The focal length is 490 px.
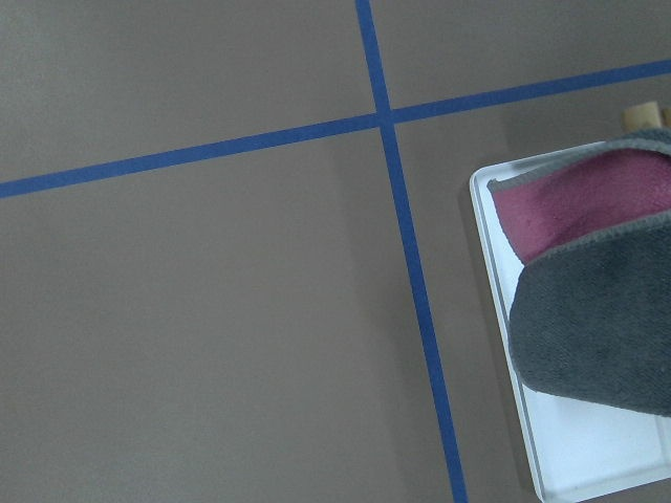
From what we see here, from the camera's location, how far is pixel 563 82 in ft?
1.13

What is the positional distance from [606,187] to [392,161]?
5.79 inches

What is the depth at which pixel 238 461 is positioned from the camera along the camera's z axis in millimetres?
330

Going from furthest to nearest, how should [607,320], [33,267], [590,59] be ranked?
[590,59] → [33,267] → [607,320]

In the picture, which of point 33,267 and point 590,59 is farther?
point 590,59

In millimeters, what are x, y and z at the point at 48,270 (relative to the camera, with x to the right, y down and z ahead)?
(-191, 11, 324)

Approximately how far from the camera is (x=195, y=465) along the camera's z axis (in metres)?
0.33

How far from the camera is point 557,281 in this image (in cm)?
23.8

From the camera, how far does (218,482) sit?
0.33 meters

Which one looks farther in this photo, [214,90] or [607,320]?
[214,90]

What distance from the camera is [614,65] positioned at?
34.7 cm

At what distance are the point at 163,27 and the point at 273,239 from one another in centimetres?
16.1

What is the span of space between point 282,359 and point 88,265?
0.14 m

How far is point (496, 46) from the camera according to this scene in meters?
0.34

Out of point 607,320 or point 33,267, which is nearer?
point 607,320

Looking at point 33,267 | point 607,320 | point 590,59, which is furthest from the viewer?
point 590,59

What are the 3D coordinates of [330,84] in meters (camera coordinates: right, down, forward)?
(-0.004, -0.117, 0.335)

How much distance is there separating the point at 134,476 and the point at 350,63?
1.037ft

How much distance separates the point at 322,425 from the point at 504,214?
0.18 m

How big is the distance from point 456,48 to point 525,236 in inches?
6.22

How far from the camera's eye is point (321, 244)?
334mm

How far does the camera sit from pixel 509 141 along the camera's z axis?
1.121 feet

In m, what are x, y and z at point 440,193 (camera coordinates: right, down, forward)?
(0.073, -0.042, 0.339)
